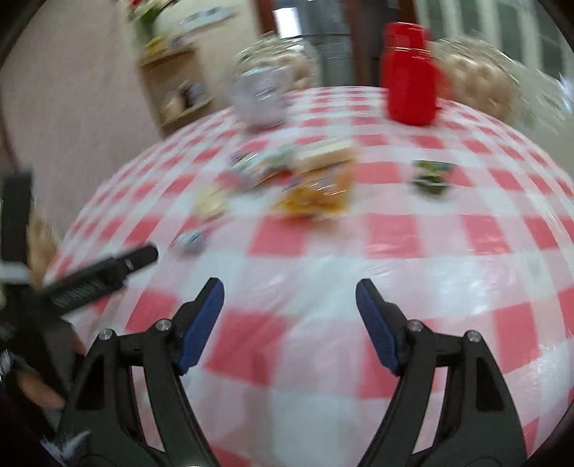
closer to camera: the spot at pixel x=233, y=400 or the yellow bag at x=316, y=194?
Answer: spot at pixel x=233, y=400
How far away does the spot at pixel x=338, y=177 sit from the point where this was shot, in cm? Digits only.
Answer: 21.1
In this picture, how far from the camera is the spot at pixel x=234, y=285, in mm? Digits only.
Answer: 185
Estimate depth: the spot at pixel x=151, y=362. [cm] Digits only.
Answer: 5.1
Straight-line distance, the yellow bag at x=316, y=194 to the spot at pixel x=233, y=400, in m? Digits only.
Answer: 0.186
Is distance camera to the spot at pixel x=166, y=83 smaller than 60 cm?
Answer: Nope
